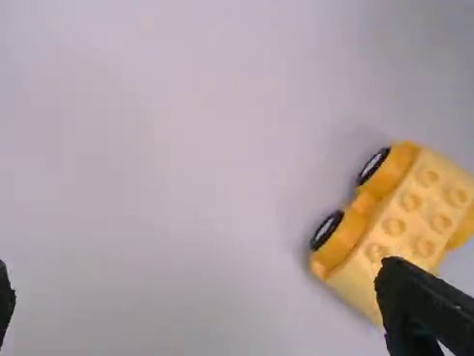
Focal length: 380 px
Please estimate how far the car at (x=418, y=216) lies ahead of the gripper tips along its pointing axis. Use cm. 8.1 centimeters
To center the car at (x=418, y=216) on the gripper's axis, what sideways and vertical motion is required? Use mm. right 111 millimeters / down 42 millimeters
